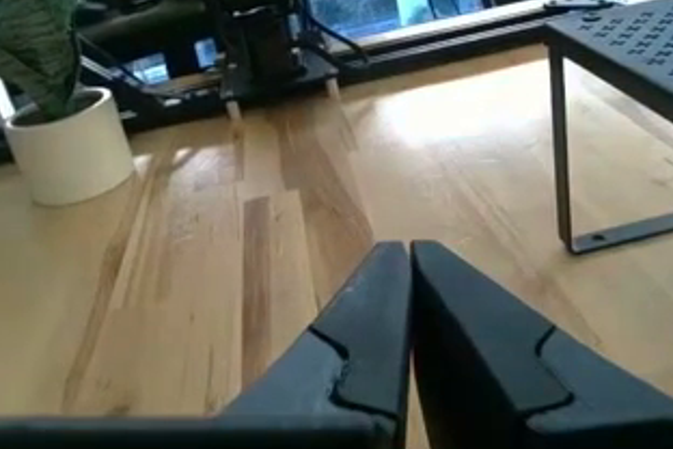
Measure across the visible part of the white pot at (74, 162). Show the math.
True size ≈ 9.2 cm
Edge pixels: (17, 165), (122, 130)
Apparent size = √((122 - 17)² + (165 - 130)²) = 111 px
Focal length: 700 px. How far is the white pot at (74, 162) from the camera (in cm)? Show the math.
Depth = focal length · true size / apparent size = 700 · 9.2 / 111 = 58.0 cm
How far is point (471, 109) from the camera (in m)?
0.64
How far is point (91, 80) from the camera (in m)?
0.73
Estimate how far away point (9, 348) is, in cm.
42.2
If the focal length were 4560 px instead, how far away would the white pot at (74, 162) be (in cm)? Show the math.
Depth = focal length · true size / apparent size = 4560 · 9.2 / 111 = 377.9 cm
